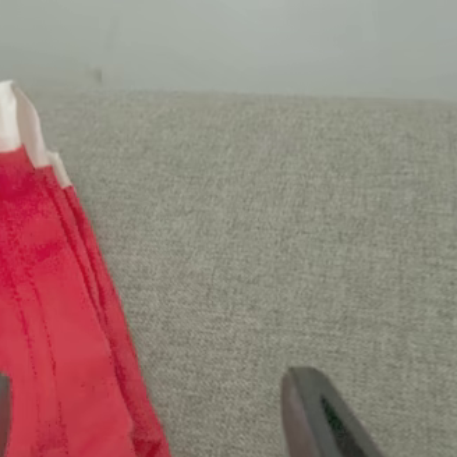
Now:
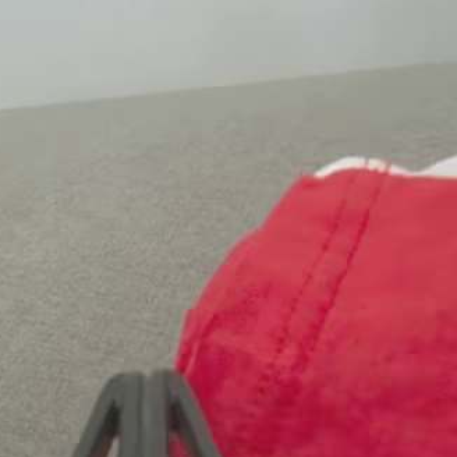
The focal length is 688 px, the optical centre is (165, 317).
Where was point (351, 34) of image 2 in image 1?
out of view
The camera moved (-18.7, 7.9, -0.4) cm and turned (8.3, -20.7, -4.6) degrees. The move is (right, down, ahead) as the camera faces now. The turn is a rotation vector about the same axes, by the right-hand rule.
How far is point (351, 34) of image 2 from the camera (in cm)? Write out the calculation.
Same point in image 1: out of view, so can't triangulate
Estimated depth: about 50.0 cm
